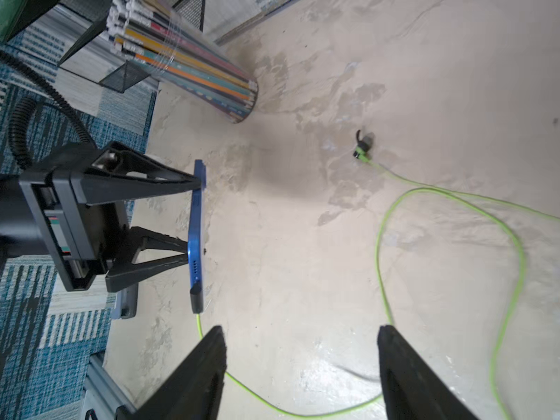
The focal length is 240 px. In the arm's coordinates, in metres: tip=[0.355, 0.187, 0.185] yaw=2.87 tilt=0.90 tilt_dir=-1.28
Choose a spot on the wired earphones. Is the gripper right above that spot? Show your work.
Wired earphones: at (377, 251)
Spot straight below the gripper: (400, 304)
Gap right in the image: about -0.019 m
Gap up in the image: about 0.049 m
Image right, in the arm's axes = (cos(yaw), sin(yaw)) = (cos(2.87), sin(2.87)) = (-0.963, 0.268)
Image up, in the arm's axes = (-sin(yaw), cos(yaw)) = (-0.268, -0.963)
Move = gap right * image right + gap up * image up = -0.019 * (-0.963, 0.268) + 0.049 * (-0.268, -0.963) = (0.005, -0.052) m
Goal = tip + move = (0.355, 0.187) + (0.005, -0.052) = (0.360, 0.135) m
Length of the move = sqrt(0.005^2 + (-0.052)^2) = 0.052 m
Lined up (within 0.02 m)? 0.052 >= 0.02, so no
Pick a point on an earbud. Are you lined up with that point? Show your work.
Earbud: at (362, 147)
Spot straight below the gripper: (400, 304)
Gap right in the image: about -0.023 m
Gap up in the image: about 0.158 m
Image right, in the arm's axes = (cos(yaw), sin(yaw)) = (cos(2.87), sin(2.87)) = (-0.963, 0.268)
Image up, in the arm's axes = (-sin(yaw), cos(yaw)) = (-0.268, -0.963)
Move = gap right * image right + gap up * image up = -0.023 * (-0.963, 0.268) + 0.158 * (-0.268, -0.963) = (-0.020, -0.158) m
Goal = tip + move = (0.355, 0.187) + (-0.020, -0.158) = (0.335, 0.029) m
Length of the move = sqrt((-0.020)^2 + (-0.158)^2) = 0.159 m
Lined up (within 0.02 m)? 0.159 >= 0.02, so no
